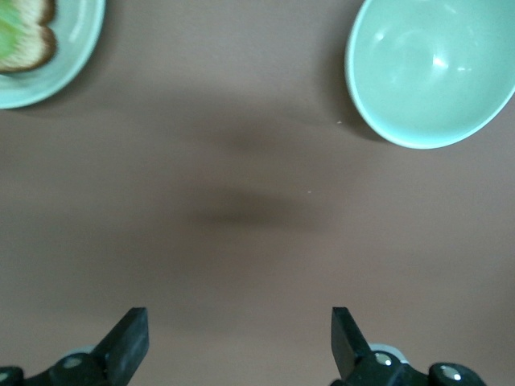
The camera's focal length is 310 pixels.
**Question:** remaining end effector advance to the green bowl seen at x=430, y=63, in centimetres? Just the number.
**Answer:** 10.9

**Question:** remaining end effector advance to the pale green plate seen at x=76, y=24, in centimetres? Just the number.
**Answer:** 9.3

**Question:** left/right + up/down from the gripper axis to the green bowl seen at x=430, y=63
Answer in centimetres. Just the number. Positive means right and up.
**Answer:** 15.2, 16.4

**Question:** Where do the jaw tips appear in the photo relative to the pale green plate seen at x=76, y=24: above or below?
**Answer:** below

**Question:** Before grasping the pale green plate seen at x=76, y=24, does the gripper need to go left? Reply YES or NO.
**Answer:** YES

